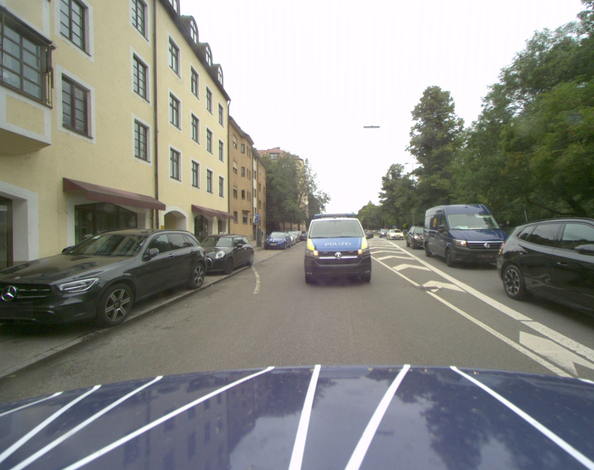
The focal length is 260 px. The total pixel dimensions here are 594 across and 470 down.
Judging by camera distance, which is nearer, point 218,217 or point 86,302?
point 86,302

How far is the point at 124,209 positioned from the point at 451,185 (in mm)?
33968

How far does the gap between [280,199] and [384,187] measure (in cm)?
2522

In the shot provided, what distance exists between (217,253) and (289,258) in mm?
6844

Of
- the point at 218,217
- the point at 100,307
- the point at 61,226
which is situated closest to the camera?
the point at 100,307

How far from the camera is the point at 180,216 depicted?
60.1ft

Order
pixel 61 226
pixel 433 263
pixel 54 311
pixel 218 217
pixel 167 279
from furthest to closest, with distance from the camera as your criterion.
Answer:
1. pixel 218 217
2. pixel 433 263
3. pixel 61 226
4. pixel 167 279
5. pixel 54 311

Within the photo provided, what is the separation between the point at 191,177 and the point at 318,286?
15201 mm

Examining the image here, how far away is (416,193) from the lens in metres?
34.8

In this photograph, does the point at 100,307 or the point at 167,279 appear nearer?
the point at 100,307

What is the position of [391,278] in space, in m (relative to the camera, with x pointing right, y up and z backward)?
(3.14, -1.43, -8.41)

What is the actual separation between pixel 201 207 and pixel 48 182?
11.7 metres

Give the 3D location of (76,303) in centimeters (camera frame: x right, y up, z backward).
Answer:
(-319, -100, -417)

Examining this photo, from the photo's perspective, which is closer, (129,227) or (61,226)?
(61,226)

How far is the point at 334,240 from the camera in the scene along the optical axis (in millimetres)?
7408

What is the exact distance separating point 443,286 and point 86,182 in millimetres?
13152

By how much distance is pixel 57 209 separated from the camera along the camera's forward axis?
970 centimetres

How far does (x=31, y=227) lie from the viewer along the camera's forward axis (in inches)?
346

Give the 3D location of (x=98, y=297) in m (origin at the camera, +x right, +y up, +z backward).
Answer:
(-3.01, -0.95, -4.34)

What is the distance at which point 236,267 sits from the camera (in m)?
10.5

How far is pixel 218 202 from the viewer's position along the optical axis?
24436 mm

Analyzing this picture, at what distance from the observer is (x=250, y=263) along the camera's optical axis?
1205cm

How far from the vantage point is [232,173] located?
93.7ft
